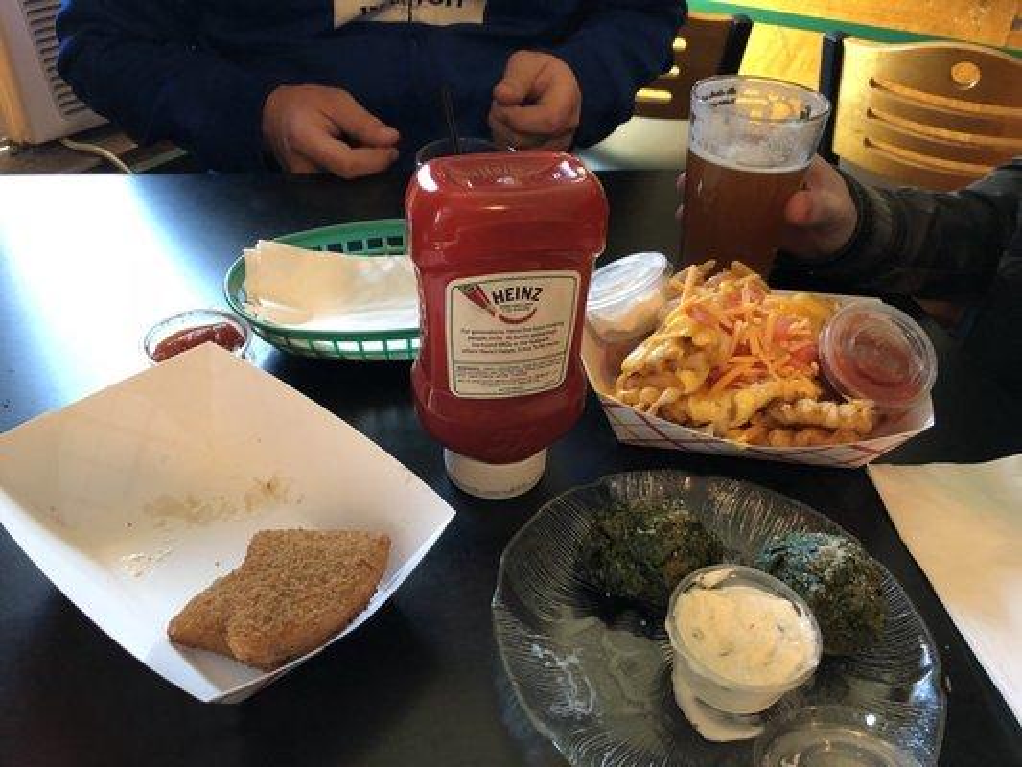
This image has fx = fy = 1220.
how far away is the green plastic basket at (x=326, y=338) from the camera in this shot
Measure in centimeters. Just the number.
71.1
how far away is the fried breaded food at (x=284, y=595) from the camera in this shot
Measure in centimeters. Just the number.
58.7
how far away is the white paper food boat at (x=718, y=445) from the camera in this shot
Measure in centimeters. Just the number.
68.4
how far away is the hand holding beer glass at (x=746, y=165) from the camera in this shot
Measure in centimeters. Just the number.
79.7
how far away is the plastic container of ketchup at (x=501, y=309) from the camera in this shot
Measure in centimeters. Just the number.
59.2
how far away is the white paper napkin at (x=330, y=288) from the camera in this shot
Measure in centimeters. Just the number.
77.5
